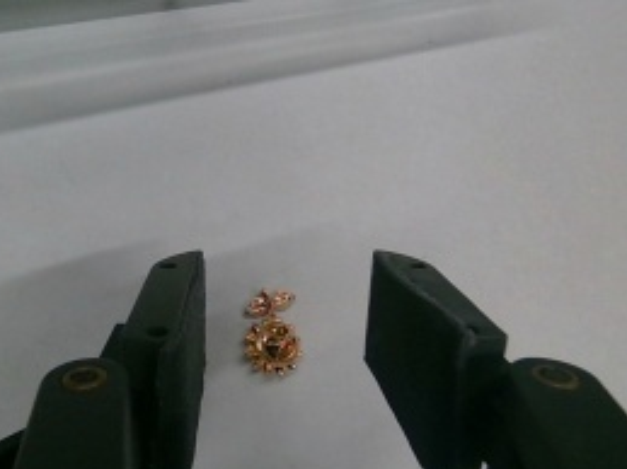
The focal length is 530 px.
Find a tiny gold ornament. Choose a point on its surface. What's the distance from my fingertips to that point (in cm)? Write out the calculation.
Where the fingertips would meet: at (299, 320), depth ≈ 11.2 cm
Tiny gold ornament: at (272, 339), depth ≈ 13.2 cm
Ahead = object depth - fingertip depth = 13.2 - 11.2 = 2.0 cm
Right of the fingertips ≈ -0.5 cm
Down from the fingertips ≈ 0.6 cm
Total distance = sqrt(ahead^2 + right^2 + down^2) = sqrt(2.0^2 + (-0.5)^2 + 0.6^2) = 2.1 cm
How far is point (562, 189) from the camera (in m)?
0.179
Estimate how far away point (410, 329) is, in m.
0.090
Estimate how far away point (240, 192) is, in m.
0.138
